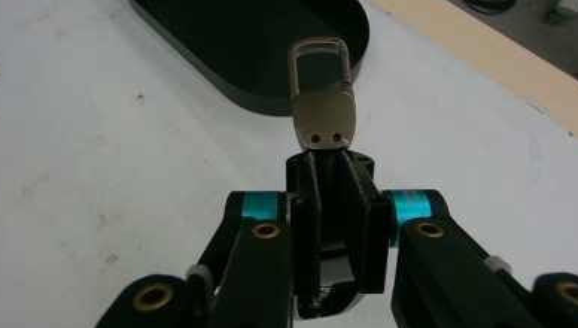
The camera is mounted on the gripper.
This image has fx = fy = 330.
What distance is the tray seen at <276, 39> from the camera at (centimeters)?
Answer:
32.3 centimeters from the camera.
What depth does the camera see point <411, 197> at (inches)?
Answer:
Around 3.3 inches.
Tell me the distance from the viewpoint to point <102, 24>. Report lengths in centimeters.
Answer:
It's 33.9 centimeters away.
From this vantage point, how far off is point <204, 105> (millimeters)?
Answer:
294 millimeters or so.
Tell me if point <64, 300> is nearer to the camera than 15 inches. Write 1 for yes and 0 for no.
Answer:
1
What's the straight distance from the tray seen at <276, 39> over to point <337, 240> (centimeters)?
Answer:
Somewhere around 27.1 centimeters.
